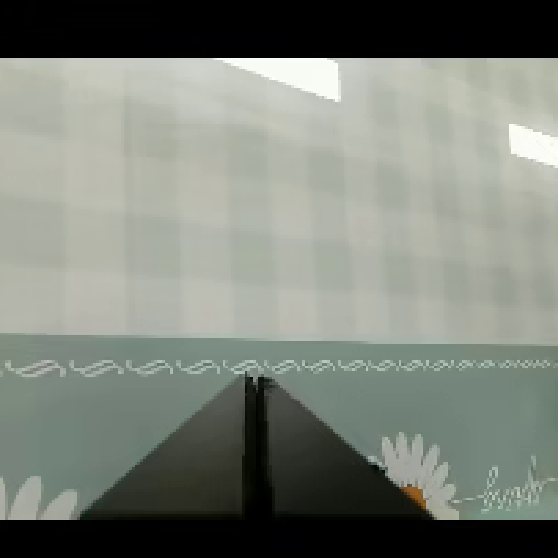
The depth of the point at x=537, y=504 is 60.4 centimeters.
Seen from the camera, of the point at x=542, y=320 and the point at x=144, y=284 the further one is the point at x=542, y=320.
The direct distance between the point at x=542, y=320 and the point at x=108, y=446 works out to 48.3 centimeters.
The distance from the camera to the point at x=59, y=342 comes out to 36.2 centimeters.
